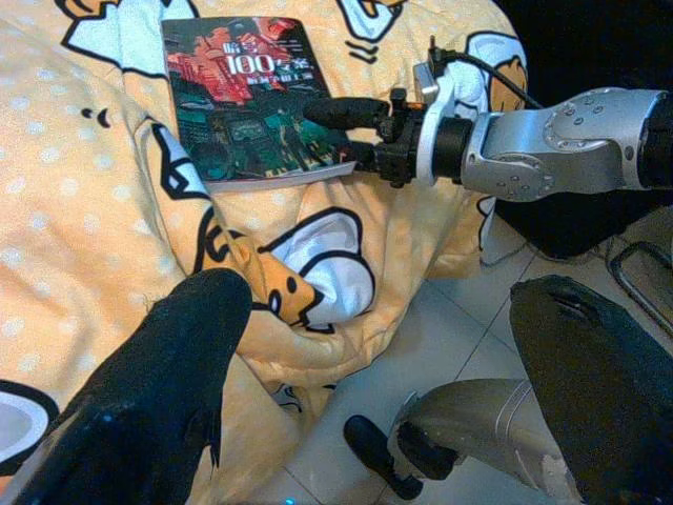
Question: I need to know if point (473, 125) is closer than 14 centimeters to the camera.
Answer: No

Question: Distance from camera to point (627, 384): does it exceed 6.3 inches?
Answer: No

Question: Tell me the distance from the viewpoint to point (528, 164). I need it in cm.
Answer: 29.2 centimeters

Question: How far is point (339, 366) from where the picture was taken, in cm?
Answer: 41.0 centimeters

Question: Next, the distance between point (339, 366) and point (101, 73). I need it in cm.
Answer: 33.4 centimeters

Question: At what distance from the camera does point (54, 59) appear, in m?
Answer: 0.332 meters

